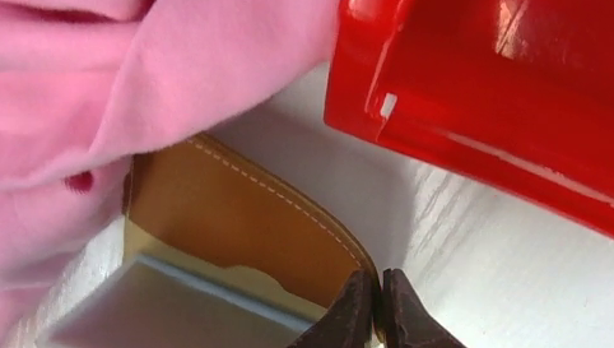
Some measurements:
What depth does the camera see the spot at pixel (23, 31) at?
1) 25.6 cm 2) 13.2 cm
2
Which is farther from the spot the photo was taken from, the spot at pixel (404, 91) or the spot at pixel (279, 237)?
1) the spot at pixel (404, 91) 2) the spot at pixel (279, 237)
2
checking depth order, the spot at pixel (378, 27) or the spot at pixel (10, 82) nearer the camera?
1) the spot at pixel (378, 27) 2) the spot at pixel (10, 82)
1
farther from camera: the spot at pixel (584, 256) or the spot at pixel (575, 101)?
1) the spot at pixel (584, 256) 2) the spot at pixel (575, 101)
1
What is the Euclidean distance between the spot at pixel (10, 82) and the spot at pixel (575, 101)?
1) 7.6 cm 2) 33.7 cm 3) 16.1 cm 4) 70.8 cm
3
